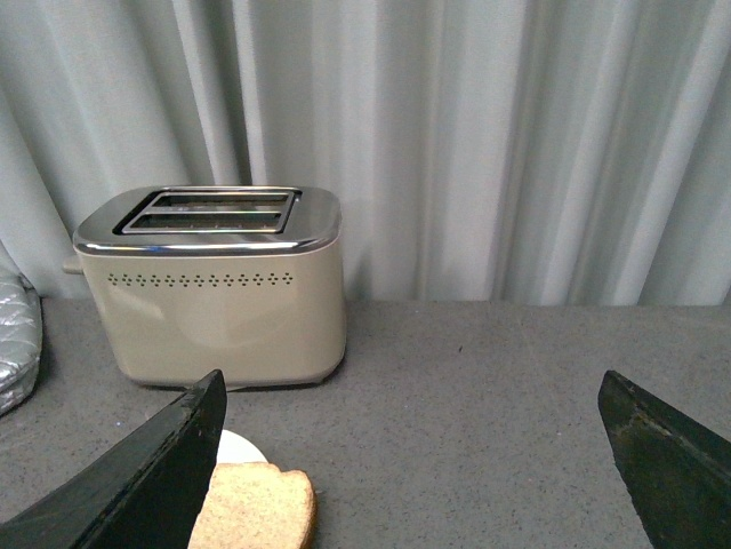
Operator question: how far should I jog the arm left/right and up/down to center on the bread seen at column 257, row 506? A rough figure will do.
9 centimeters to the left, 26 centimeters down
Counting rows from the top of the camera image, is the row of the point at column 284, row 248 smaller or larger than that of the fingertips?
Smaller
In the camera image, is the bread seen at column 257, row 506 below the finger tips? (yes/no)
Yes
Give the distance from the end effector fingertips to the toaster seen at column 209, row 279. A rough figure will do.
35 centimeters
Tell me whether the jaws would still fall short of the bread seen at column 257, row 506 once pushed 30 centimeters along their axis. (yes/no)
No
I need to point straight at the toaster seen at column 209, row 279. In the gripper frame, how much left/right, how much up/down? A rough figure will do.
15 centimeters to the left, 14 centimeters down
